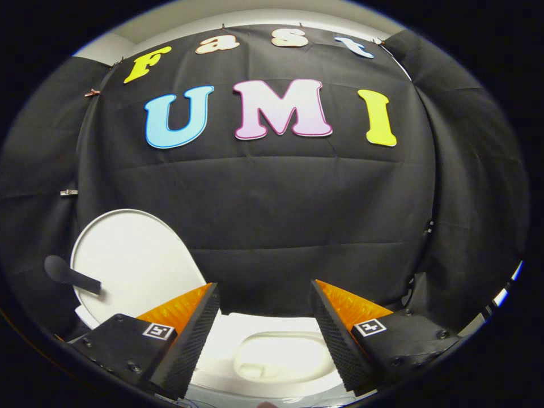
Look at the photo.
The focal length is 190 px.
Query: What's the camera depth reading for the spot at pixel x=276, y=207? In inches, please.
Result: About 26.7 in
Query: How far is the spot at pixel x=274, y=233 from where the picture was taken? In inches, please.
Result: About 27.1 in
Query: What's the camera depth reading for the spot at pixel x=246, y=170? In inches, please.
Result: About 26.0 in
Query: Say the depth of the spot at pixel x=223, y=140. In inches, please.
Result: About 25.3 in
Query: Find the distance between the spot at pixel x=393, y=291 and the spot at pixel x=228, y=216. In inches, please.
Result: About 38.6 in
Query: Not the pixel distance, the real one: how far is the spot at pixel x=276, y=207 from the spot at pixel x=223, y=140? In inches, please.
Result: About 13.9 in
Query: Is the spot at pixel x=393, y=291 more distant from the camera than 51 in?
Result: No
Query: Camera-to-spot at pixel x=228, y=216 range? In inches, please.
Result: About 26.6 in
